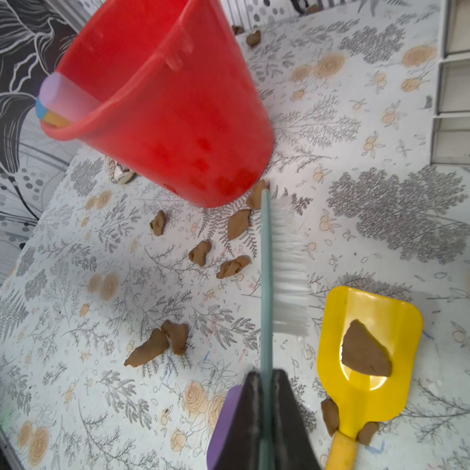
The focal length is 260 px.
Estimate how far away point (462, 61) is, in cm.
17.1
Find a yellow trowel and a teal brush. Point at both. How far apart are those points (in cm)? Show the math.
Yellow trowel: pixel (369, 397), depth ≈ 20.4 cm
Teal brush: pixel (283, 266), depth ≈ 11.6 cm
Difference in the image plane ≈ 12.7 cm
Depth difference = 20.4 - 11.6 = 8.8 cm
Total distance = sqrt(difference in the image plane^2 + depth difference^2) = sqrt(12.7^2 + 8.8^2) = 15.5 cm
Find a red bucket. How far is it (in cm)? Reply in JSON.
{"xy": [179, 121], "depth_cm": 22.7}
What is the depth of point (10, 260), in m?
0.617
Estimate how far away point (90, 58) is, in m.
0.306
